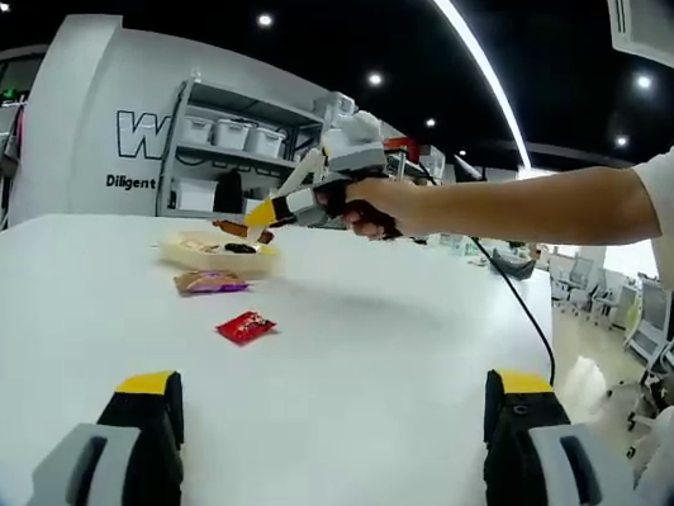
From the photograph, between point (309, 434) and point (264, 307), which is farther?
point (264, 307)

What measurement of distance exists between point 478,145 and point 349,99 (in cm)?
343.9

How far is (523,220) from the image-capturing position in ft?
0.767

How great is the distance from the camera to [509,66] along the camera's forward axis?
6.864ft

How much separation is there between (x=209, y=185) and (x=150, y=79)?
138.3cm

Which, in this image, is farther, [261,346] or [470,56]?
[470,56]

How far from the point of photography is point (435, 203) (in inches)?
10.90

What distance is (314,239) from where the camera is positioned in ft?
3.252

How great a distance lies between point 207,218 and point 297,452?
7.425 feet

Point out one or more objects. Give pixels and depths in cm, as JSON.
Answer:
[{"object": "red wrapper", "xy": [246, 324], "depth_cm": 21.5}, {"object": "shelf", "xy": [255, 159], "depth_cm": 216.7}]

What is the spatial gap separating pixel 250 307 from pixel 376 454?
0.663ft

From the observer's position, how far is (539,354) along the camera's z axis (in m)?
0.229

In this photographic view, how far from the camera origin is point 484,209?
0.253m

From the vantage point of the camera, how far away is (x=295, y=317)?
0.266 metres

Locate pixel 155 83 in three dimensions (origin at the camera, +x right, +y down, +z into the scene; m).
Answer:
(-1.788, -1.691, 1.781)

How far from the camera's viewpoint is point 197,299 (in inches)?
10.11

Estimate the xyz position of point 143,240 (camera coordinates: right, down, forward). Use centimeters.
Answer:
(-42.3, -2.9, 47.6)

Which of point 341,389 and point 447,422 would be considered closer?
point 447,422
